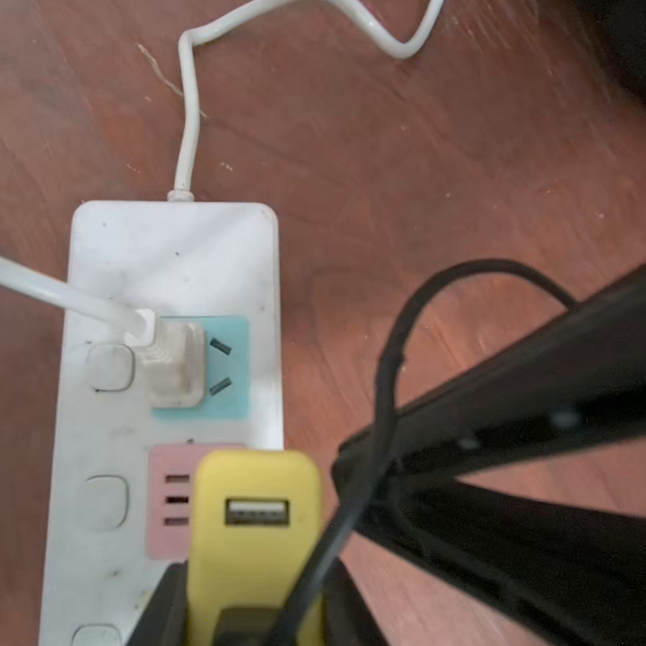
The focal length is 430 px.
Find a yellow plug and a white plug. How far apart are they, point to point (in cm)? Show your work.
Yellow plug: at (256, 504), depth: about 8.4 cm
White plug: at (170, 351), depth: about 13.2 cm
Difference in the image plane: about 3.6 cm
Depth difference = 13.2 - 8.4 = 4.8 cm
Distance = sqrt(difference in the image plane^2 + depth difference^2) = sqrt(3.6^2 + 4.8^2) = 6.0 cm
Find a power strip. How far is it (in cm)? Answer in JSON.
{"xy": [187, 260], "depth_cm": 15.7}
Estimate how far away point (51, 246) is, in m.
0.188
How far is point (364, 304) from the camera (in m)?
0.191
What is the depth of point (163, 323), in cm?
13.1
